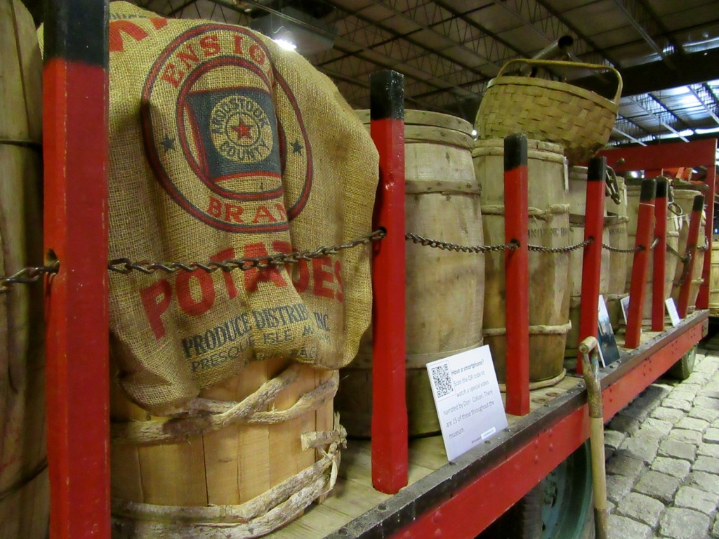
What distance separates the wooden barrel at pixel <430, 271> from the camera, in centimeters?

175.4 cm.

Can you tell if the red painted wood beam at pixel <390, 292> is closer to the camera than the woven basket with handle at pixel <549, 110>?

Yes.

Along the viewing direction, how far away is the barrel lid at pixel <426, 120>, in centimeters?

174.5 cm.

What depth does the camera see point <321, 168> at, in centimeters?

137.0 cm.

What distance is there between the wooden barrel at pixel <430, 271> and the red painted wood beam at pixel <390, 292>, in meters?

0.303 m.

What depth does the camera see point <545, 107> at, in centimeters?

224.6 cm.

